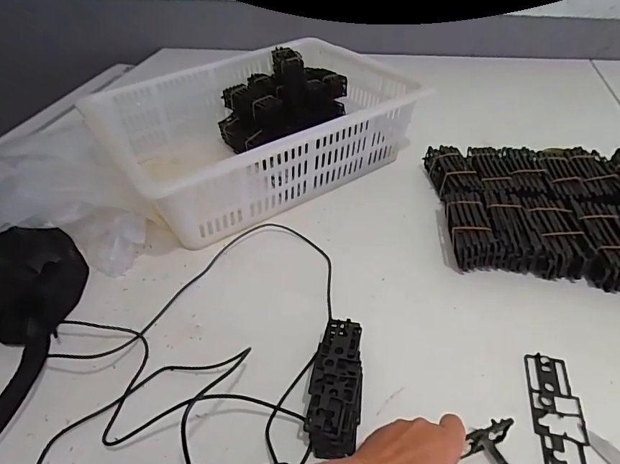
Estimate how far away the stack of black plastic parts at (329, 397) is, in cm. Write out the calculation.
Edge pixels: (347, 319), (327, 459)
Actual span ≈ 14.1 cm
Apparent span = √((347 - 327)² + (459 - 319)²) = 141 px
Focal length ≈ 430 px
Depth = focal length · actual span / apparent span = 430 · 14.1 / 141 = 43.0 cm
